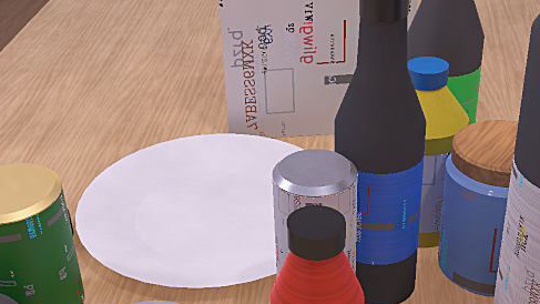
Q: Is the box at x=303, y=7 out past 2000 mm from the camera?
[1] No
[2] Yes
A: 1
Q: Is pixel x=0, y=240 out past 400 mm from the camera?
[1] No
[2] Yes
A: 2
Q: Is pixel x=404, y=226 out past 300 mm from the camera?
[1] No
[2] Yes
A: 2
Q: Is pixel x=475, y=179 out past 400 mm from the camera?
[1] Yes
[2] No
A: 1
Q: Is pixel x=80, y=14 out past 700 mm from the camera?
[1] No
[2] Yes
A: 2
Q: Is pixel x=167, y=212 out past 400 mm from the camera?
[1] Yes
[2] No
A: 1
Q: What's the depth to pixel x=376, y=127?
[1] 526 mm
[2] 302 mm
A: 1
